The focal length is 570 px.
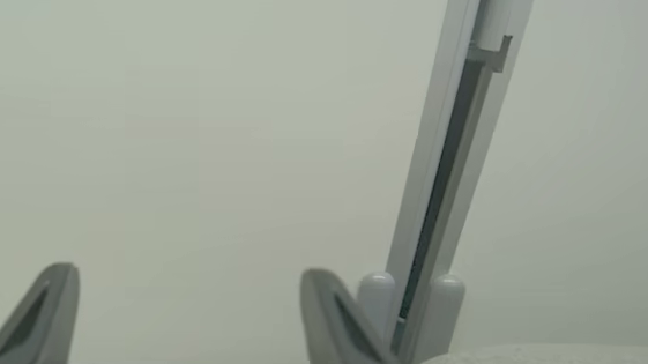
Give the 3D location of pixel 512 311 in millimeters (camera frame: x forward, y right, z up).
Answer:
(711, 218, -154)

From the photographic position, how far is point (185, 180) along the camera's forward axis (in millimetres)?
584

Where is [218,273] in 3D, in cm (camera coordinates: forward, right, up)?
(63.0, -11.8, -10.3)

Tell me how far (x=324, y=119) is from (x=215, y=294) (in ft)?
0.761

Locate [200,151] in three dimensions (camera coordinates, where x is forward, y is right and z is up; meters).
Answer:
(0.576, -0.126, 0.032)

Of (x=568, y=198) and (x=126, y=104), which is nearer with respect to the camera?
(x=126, y=104)

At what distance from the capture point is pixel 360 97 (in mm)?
587

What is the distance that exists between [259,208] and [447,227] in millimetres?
207

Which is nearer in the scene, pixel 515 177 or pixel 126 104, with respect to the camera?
pixel 126 104

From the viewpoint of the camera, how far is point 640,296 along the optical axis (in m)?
0.727

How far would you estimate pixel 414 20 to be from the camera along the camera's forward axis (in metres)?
0.569

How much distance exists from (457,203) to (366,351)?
0.576m

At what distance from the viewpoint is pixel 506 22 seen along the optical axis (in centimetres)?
58.8

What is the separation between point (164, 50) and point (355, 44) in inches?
7.05

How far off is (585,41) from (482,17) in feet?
0.320

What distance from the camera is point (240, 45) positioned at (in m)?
0.547

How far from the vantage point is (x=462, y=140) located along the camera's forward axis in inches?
24.54

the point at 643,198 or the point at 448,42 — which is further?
the point at 643,198

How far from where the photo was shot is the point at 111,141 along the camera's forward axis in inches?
21.84

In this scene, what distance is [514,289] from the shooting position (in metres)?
0.700

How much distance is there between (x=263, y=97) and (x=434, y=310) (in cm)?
32.2
